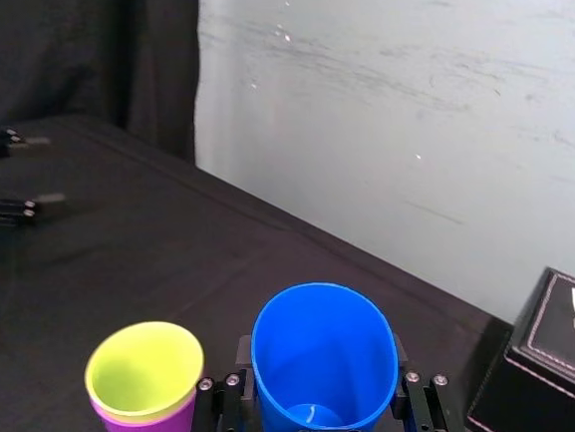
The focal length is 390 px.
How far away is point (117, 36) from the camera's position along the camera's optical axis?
2.489 ft

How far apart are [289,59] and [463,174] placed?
1.317ft

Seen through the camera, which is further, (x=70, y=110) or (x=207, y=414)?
(x=70, y=110)

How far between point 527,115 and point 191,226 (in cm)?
49.2

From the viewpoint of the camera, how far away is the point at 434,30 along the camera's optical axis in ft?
1.95

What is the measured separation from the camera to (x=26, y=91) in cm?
72.3

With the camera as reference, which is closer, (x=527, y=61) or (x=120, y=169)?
(x=527, y=61)

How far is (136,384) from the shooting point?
254 mm

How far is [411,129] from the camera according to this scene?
2.195ft

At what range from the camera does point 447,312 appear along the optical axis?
0.42 meters

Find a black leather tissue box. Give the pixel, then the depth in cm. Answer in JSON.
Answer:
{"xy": [549, 379], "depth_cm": 24.8}

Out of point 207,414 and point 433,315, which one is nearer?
point 207,414

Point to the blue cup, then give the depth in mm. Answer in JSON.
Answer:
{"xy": [322, 358], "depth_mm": 188}

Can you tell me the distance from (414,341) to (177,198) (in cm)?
37.0

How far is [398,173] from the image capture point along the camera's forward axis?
0.71 m

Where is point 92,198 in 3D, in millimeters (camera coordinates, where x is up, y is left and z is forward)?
(25, 270, 546)

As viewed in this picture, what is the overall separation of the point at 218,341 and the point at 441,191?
0.48 metres

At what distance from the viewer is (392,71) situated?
65.8cm

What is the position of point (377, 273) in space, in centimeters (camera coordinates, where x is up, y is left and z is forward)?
(-6.8, -10.6, 46.1)

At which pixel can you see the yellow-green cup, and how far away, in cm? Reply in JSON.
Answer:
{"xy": [143, 371], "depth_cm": 25.6}
